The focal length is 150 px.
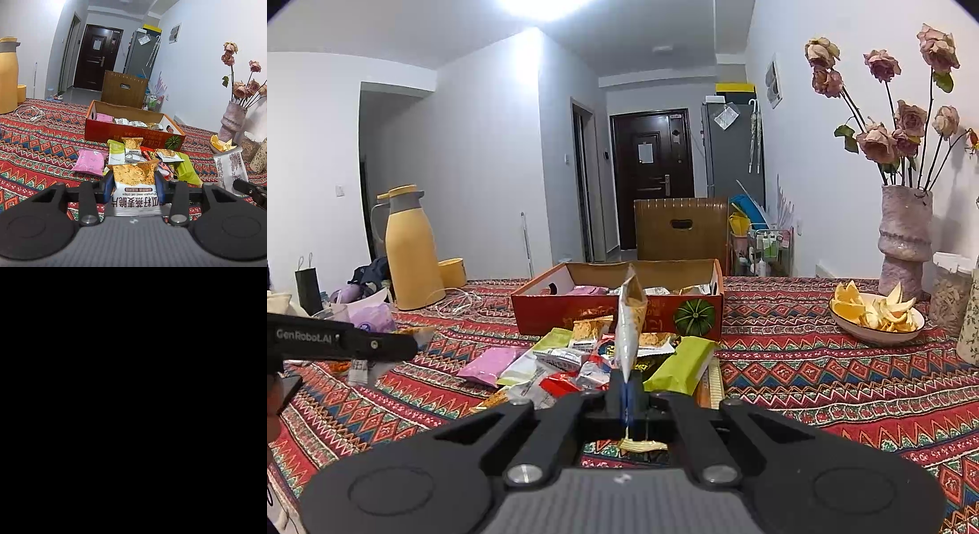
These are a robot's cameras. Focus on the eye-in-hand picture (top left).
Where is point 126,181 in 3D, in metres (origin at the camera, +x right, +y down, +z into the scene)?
(-0.006, 0.041, 0.127)

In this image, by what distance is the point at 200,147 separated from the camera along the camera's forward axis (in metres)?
0.63

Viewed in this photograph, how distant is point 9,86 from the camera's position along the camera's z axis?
0.44 meters

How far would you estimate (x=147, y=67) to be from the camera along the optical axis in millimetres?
2986

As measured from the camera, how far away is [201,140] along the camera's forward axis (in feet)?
2.33

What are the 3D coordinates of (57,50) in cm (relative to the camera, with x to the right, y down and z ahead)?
(-151.2, -163.7, 244.3)

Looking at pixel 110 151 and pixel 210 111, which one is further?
pixel 210 111

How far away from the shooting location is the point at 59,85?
336.4 cm

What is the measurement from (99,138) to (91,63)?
4.62 metres

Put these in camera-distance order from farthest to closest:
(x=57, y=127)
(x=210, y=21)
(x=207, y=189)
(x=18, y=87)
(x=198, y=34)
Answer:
(x=198, y=34) > (x=210, y=21) > (x=18, y=87) > (x=57, y=127) > (x=207, y=189)

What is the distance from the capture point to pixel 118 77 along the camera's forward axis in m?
1.28

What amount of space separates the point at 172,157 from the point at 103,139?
210mm

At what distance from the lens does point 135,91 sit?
52.44 inches

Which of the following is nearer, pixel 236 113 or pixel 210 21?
pixel 236 113

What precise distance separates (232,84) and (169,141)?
0.54 m

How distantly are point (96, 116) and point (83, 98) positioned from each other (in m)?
3.27

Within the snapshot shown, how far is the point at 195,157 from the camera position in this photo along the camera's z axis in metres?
0.53

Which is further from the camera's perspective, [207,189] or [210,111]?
[210,111]

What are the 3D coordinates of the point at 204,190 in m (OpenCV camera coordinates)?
(0.046, 0.036, 0.086)

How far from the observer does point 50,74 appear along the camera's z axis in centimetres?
248.9

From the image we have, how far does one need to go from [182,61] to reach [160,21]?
2139mm

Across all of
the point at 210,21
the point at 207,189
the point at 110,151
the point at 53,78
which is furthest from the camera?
the point at 53,78

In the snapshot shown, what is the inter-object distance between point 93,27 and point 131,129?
15.857 ft
